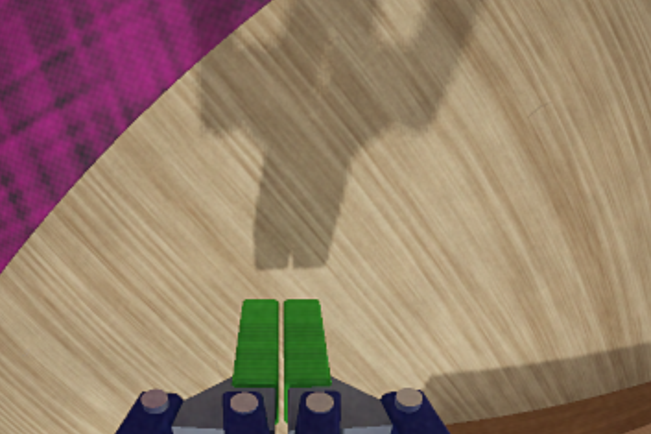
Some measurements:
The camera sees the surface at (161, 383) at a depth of 4.8in.
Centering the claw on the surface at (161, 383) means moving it 1.5in to the left and 1.3in down.
